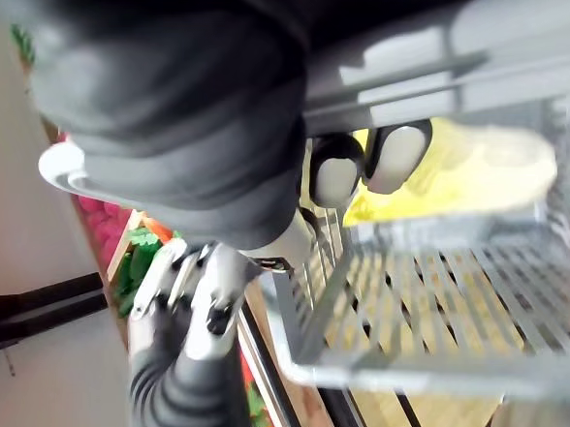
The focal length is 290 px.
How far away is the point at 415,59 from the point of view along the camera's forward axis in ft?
0.230

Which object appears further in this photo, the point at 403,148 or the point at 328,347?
the point at 328,347

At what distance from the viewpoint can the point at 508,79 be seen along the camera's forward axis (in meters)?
0.073

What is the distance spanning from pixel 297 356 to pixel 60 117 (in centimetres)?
24.2

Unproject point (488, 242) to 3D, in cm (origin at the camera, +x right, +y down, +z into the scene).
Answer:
(22.2, 3.2, 32.5)

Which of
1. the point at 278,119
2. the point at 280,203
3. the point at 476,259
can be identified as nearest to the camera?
the point at 278,119

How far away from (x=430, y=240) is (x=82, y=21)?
0.367 metres

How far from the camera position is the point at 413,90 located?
0.261 ft

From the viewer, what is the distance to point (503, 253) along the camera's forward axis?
0.302 meters

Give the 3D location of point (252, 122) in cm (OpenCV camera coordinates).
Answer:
(-0.7, -1.9, 6.0)

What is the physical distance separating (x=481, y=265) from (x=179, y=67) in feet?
1.113

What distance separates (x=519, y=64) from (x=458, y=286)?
266mm

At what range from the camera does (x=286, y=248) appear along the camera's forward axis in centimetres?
10.6

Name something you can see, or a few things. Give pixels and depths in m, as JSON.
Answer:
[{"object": "grey rim bar", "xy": [442, 55], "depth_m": 0.068}]

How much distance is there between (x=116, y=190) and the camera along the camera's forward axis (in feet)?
0.228

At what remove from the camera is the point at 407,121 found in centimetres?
9.2

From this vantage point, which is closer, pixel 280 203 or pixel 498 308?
pixel 280 203

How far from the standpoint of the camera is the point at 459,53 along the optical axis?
2.66 inches
